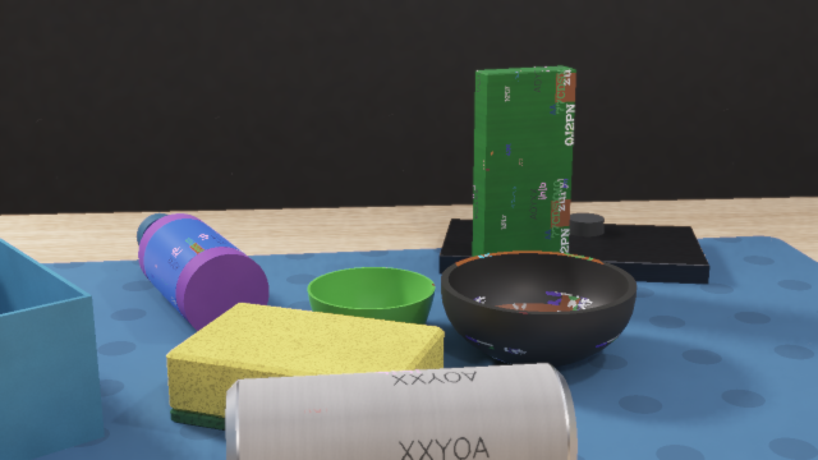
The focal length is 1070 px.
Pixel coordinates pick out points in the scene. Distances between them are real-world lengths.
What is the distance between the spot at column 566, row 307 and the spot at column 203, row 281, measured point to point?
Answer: 20.3 cm
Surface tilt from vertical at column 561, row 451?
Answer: 8 degrees
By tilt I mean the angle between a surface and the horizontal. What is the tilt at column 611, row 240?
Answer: 0 degrees
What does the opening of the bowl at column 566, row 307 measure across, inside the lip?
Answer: 9.5 cm
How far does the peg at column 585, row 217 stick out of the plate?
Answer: 1.0 cm
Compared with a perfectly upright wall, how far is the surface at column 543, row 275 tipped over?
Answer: 13 degrees
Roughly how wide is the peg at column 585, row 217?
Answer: 2.6 cm
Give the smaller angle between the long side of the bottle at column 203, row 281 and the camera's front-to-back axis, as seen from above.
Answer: 28 degrees
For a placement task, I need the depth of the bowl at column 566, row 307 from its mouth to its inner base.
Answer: 3.8 cm
